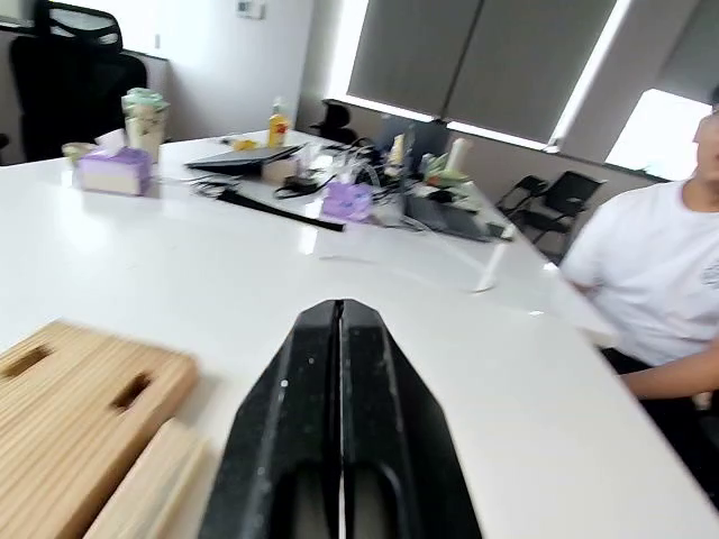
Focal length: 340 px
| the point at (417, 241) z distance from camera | 69.9 cm. |
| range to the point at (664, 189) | 79.9 cm. |
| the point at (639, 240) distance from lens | 79.8 cm. |
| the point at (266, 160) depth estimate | 80.7 cm. |
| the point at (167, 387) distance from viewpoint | 24.9 cm. |
